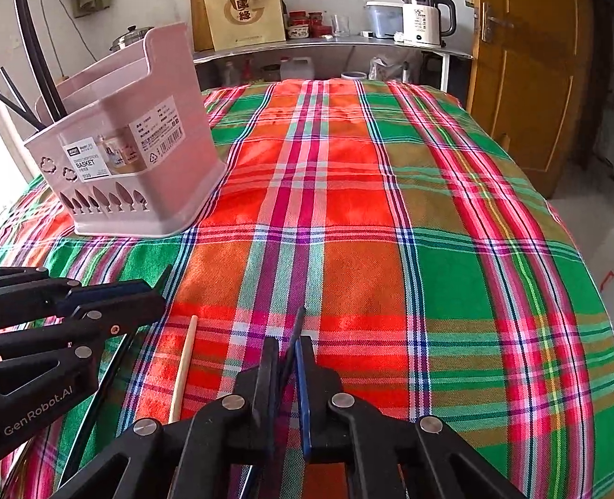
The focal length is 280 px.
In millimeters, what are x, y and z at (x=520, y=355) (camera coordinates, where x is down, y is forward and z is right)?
(50, 107, 111)

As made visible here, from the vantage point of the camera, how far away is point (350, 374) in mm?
114

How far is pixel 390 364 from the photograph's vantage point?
0.377 ft

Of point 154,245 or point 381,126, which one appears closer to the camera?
point 154,245

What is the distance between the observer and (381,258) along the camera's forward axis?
0.507 feet

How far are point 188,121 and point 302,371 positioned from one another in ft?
0.59

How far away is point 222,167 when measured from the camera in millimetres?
236

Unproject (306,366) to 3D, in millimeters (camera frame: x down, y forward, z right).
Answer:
(41, 96, 0)

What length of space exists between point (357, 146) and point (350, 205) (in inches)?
3.60

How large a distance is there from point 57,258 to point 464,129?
0.45 m

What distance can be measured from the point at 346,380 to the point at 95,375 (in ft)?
0.36

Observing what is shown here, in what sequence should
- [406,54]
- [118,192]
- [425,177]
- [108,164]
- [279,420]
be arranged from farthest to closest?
[406,54], [425,177], [118,192], [108,164], [279,420]

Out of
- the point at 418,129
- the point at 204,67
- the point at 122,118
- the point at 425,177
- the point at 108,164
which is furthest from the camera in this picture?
the point at 204,67

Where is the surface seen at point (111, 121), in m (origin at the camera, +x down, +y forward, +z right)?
(-0.076, 0.121, -0.108)

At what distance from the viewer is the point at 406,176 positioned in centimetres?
20.9

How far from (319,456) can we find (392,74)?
1.48 metres

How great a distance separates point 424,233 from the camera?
0.540ft

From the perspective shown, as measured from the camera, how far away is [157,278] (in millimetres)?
160

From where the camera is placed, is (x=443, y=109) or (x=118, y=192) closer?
(x=118, y=192)

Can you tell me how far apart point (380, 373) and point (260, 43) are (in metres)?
1.30

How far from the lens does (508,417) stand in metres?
0.09

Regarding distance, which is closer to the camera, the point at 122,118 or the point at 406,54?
the point at 122,118

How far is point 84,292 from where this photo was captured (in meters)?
0.11
